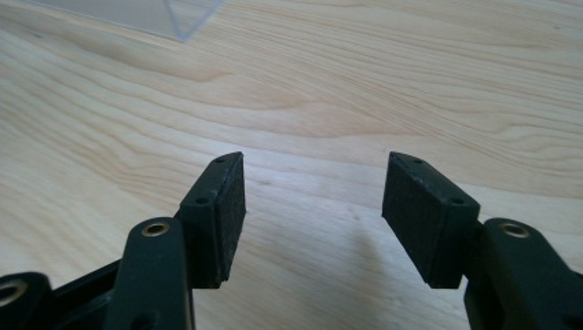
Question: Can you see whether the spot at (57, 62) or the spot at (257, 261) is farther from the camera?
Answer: The spot at (57, 62)

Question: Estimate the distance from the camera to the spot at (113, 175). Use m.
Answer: ~0.138m

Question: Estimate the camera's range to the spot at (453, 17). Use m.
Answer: ~0.193m

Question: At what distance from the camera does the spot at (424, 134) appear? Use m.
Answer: ~0.145m

